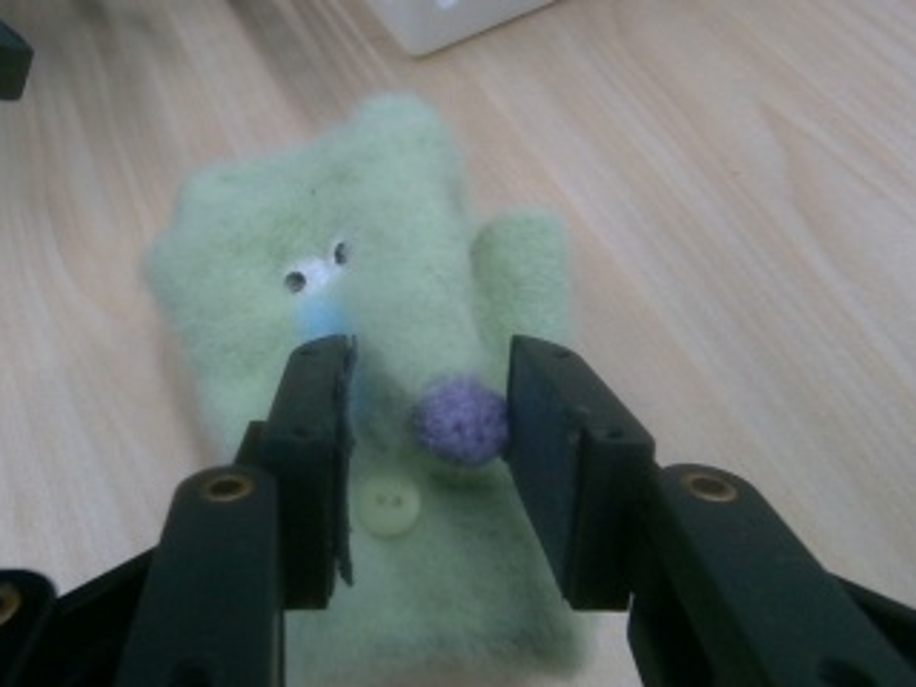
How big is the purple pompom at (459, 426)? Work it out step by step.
Real size: about 1.4 cm
Opposite edges: (443, 460), (480, 385)
Size in pixels = sqrt((480 - 443)^2 + (460 - 385)^2) = 84 px
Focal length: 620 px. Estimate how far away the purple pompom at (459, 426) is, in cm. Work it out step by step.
Distance = focal length * real size / size in pixels = 620 * 1.4 / 84 = 10.3 cm
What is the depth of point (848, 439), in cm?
14.1
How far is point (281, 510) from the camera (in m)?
0.072
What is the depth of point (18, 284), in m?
0.183
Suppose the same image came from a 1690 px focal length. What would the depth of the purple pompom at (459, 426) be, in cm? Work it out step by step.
Distance = focal length * real size / size in pixels = 1690 * 1.4 / 84 = 28.2 cm
